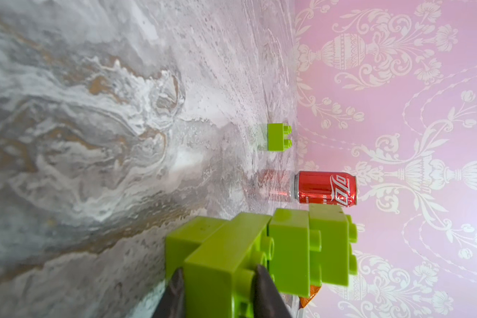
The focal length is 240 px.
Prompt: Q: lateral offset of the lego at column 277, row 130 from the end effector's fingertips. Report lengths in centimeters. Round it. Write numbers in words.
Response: right: seven centimetres

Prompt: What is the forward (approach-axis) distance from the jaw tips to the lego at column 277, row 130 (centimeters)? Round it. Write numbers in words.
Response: twenty centimetres

